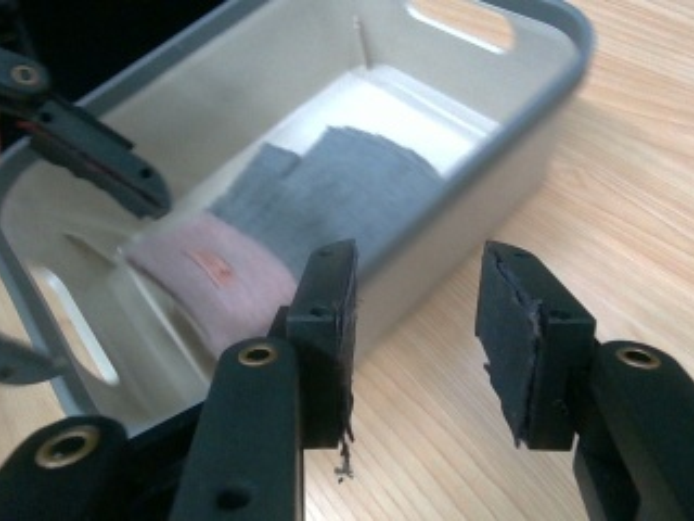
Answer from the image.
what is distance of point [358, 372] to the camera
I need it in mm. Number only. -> 239
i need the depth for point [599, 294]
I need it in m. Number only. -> 0.230
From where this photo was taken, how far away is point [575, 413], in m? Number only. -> 0.073
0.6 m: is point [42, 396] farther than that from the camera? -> No
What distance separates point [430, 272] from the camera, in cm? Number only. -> 22.8
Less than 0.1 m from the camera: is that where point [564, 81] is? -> No
